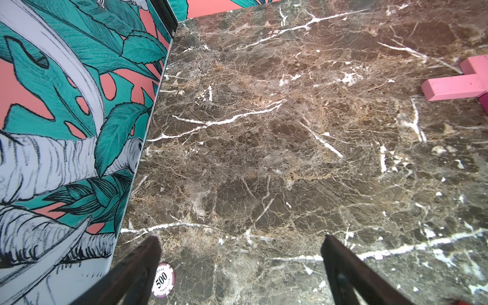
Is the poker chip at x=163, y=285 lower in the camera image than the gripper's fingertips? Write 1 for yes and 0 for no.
1.

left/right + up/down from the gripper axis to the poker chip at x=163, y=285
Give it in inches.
The in-plane displacement from the gripper axis to the poker chip at x=163, y=285 amounts to 4 inches to the left and 8 inches down.

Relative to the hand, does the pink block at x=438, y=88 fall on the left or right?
To line up with the pink block at x=438, y=88, the gripper must shift right.

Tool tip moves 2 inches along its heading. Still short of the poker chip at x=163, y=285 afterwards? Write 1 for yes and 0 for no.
1

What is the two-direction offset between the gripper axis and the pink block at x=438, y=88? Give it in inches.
To line the gripper up with the pink block at x=438, y=88 in its own frame, it should move 12 inches to the right and 2 inches up.

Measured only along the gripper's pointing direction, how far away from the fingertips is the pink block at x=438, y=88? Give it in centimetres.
For the fingertips to be even with the pink block at x=438, y=88, the arm must advance 20 centimetres.

